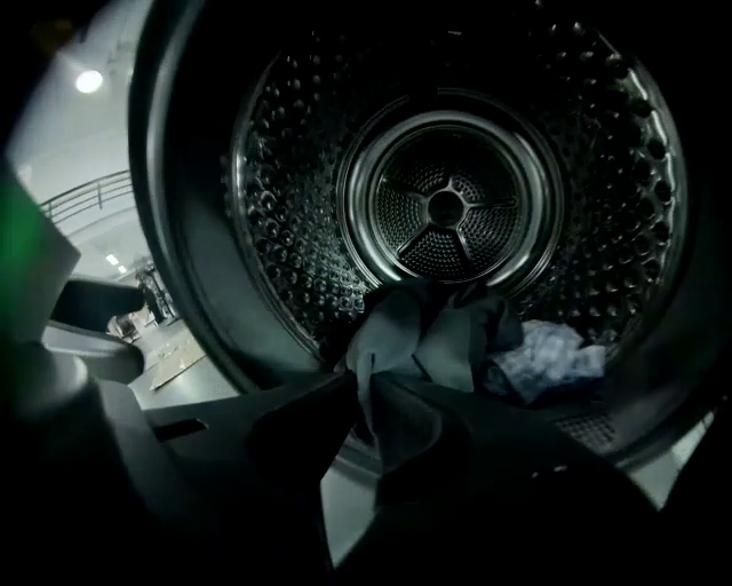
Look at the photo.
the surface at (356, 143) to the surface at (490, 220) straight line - 39.5 cm
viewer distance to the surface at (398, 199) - 44.3 cm
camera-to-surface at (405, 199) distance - 43.6 cm
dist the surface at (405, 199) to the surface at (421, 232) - 10.2 cm
